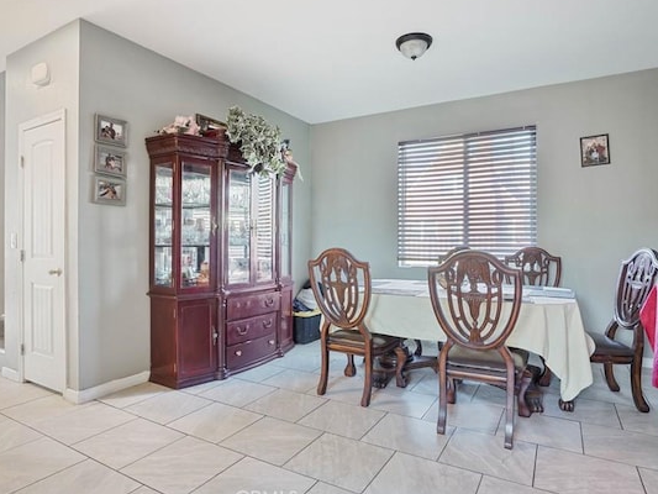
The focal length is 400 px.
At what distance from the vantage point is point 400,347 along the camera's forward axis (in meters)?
3.02

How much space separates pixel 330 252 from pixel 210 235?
1.11 m

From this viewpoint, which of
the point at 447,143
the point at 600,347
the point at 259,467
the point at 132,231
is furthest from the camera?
the point at 447,143

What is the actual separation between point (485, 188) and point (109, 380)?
3.85 m

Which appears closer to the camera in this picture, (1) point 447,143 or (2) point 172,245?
(2) point 172,245

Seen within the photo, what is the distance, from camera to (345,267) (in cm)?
270

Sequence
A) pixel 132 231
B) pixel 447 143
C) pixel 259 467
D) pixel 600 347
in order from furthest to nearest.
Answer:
pixel 447 143 → pixel 132 231 → pixel 600 347 → pixel 259 467

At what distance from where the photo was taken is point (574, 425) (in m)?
2.40

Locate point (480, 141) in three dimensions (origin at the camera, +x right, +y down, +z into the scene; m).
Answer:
(1.61, -1.12, 4.17)

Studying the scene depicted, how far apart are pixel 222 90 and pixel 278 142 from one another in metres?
0.90

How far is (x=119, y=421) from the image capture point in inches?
98.4

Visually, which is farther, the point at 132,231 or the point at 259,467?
the point at 132,231

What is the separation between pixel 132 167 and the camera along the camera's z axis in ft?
10.2

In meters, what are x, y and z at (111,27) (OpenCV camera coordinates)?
(-1.58, -1.59, 2.89)

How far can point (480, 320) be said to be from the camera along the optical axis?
248 centimetres

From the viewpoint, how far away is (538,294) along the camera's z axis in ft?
8.95

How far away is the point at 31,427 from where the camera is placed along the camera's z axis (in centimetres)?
242

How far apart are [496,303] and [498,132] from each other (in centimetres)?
245

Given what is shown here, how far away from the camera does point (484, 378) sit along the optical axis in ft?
7.48

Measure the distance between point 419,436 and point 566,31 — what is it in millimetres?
2972

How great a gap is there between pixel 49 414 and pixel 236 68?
3041 mm

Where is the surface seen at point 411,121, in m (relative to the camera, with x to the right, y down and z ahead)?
(0.96, -1.45, 4.57)

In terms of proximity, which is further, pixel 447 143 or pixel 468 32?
pixel 447 143
